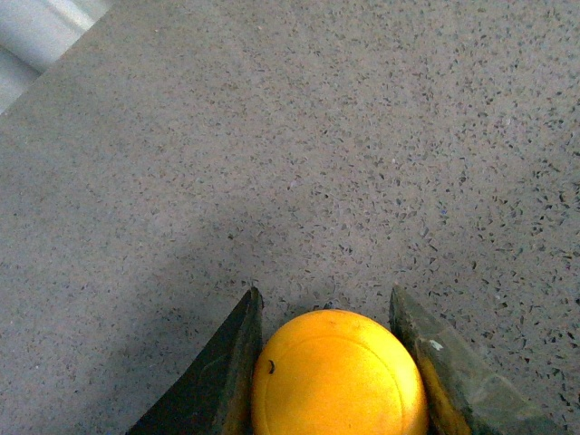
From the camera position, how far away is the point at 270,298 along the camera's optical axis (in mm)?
173

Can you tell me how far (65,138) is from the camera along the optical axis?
1.023 ft

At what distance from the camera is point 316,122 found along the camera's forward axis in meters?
0.207

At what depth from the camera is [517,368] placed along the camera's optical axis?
125 mm

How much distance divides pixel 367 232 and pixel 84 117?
0.909 ft

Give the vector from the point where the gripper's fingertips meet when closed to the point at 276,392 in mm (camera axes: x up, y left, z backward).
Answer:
(-14, 12, 27)

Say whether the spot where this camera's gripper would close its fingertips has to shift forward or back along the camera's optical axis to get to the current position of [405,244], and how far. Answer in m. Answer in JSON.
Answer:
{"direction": "forward", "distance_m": 0.057}

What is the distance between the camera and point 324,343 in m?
0.078

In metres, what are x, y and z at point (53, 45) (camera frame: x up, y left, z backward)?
(0.180, 0.240, -0.363)

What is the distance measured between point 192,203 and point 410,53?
0.152 m

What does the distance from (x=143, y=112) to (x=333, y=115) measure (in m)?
0.160

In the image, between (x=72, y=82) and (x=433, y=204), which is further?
(x=72, y=82)

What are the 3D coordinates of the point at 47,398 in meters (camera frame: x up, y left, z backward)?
(-0.099, 0.137, -0.203)

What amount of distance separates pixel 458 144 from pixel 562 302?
0.257ft

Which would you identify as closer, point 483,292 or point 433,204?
point 483,292

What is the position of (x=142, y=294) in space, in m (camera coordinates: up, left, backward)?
(-0.041, 0.084, -0.206)

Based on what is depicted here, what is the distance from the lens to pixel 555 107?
15.8cm

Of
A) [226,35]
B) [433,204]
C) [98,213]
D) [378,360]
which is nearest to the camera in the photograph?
[378,360]

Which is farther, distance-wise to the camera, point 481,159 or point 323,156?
point 323,156

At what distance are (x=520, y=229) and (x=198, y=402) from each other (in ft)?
0.454

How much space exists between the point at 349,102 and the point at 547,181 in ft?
0.343

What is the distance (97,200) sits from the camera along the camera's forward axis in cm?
25.8

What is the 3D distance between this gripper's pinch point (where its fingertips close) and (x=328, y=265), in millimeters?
67

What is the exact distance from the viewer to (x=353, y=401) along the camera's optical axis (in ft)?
0.234

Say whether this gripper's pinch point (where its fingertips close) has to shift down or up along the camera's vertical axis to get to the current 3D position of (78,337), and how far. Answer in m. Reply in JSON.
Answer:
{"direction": "down", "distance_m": 0.047}

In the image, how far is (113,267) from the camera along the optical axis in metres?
0.224

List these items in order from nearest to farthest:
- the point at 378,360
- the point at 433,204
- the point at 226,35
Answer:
the point at 378,360
the point at 433,204
the point at 226,35
